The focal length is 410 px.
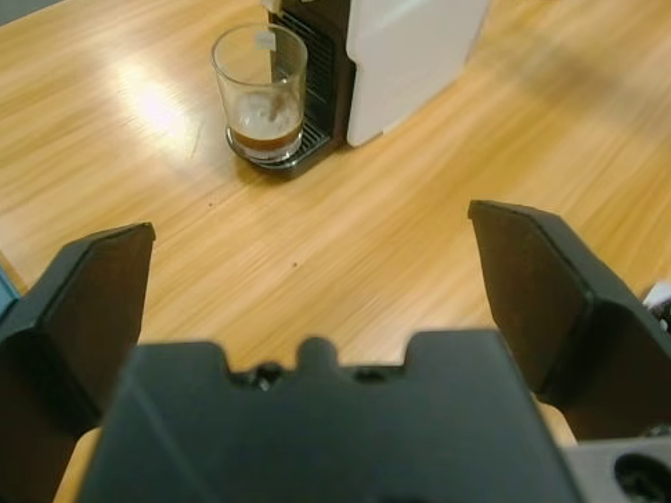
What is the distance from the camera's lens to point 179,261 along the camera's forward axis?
13.06 inches

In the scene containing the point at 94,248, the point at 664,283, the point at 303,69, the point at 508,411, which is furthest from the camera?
the point at 664,283

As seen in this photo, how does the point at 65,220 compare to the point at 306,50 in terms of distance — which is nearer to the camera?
the point at 306,50

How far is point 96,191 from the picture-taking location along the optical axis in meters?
0.357

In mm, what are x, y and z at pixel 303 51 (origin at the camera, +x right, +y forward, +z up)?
(-24, 311, 151)

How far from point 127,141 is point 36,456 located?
37.8cm

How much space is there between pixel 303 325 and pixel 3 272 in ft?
0.796

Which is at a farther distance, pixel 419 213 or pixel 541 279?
pixel 419 213

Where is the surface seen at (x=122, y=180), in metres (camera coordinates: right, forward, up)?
(-0.196, 0.365, 0.066)

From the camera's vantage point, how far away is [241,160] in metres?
0.390

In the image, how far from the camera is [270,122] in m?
0.321

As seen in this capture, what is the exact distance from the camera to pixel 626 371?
75 millimetres

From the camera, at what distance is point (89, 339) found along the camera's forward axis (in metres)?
0.082

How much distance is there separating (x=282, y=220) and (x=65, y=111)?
0.258m

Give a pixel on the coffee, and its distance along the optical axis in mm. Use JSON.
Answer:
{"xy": [264, 143], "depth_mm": 338}

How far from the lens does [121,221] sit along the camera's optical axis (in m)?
0.344

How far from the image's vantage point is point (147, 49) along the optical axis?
45.6 cm

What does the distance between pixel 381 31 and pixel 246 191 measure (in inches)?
6.72
